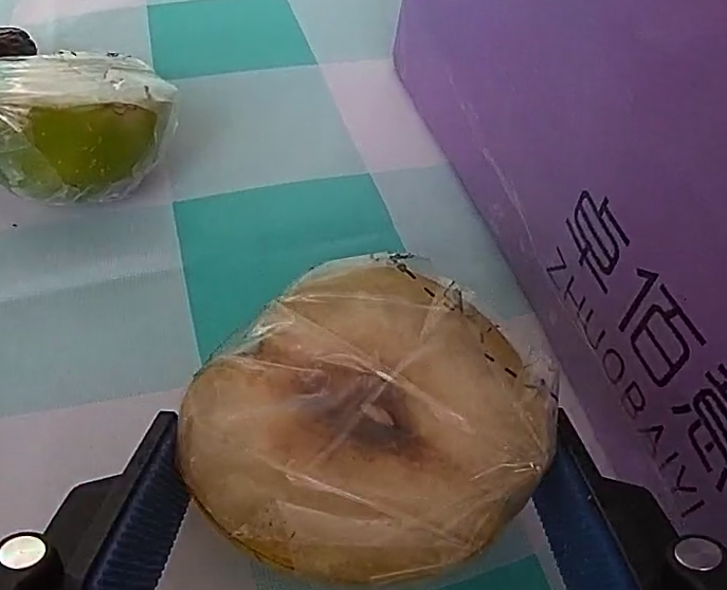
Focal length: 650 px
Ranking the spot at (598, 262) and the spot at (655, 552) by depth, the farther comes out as the spot at (598, 262).
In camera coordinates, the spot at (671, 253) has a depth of 0.097 m.
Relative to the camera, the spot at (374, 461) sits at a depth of 0.102 m.
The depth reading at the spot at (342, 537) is 0.096 m.
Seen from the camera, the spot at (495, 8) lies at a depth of 0.138 m.
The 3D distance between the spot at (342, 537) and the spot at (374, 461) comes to 0.013 m.
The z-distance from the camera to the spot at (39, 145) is 0.131 m.
